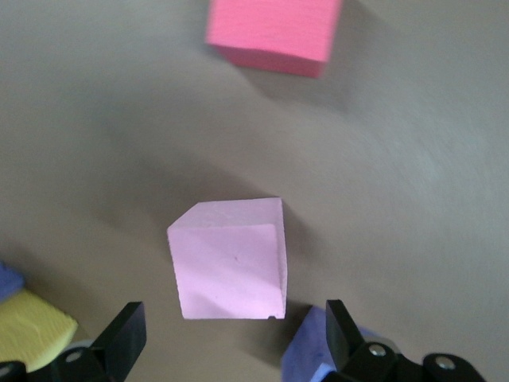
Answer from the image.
the purple block located at (11, 280) left/right of gripper ... Left.
offset from gripper axis to the pink block located at (227, 244) ... 5mm to the left and 31mm up.
distance, fingertips to the yellow block located at (36, 330) ... 193mm.
the purple block located at (11, 280) axial distance ahead of gripper ... 97mm.
